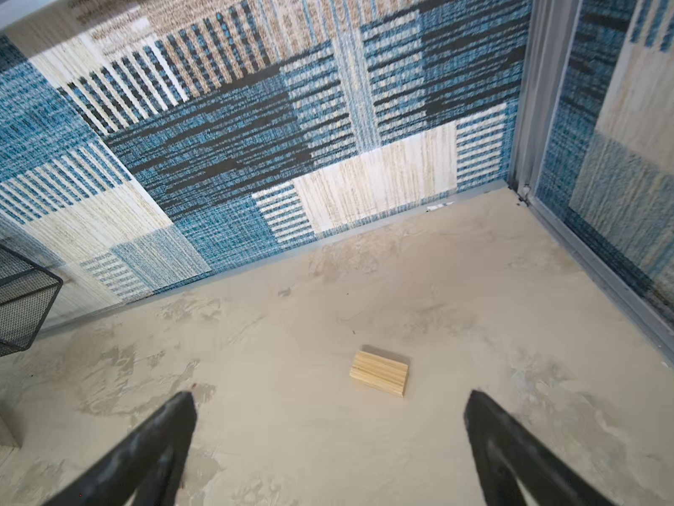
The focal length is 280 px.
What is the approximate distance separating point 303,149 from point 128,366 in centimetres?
41.5

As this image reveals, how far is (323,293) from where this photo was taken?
0.419 m

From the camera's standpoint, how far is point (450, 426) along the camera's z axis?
278 mm

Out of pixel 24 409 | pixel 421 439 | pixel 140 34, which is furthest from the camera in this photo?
pixel 24 409

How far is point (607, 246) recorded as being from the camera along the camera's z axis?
36.6 centimetres

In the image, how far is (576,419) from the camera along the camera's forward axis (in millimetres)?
256

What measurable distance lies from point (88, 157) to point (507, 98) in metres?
0.583

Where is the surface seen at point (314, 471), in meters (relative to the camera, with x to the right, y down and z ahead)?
(-0.023, 0.204, 0.286)

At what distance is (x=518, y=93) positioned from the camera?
397 millimetres

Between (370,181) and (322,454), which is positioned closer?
(322,454)

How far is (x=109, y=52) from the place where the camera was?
1.007ft

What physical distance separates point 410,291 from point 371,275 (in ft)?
0.199

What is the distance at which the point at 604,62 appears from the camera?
0.982ft

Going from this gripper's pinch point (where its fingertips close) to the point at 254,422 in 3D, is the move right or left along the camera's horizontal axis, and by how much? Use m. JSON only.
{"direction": "left", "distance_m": 0.093}

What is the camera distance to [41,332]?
557mm

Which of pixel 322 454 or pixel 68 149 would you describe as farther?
pixel 68 149

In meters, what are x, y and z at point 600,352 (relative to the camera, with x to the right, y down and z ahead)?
(0.255, 0.090, 0.282)

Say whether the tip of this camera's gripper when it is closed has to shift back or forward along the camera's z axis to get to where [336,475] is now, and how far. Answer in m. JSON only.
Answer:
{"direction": "forward", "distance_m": 0.184}

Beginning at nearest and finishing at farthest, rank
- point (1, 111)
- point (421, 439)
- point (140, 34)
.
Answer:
point (421, 439)
point (140, 34)
point (1, 111)

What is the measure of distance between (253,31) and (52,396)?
1.932 feet

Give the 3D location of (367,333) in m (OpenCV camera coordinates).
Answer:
(0.038, 0.095, 0.362)

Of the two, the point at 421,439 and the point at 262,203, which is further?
the point at 262,203

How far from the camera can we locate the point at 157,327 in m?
0.474

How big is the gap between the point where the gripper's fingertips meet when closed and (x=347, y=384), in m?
0.253

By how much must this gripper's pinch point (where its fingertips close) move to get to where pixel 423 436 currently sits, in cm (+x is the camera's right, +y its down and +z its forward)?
(8.7, 11.7, 18.5)

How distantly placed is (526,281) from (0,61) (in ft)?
2.081

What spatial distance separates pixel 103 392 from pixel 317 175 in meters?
0.445
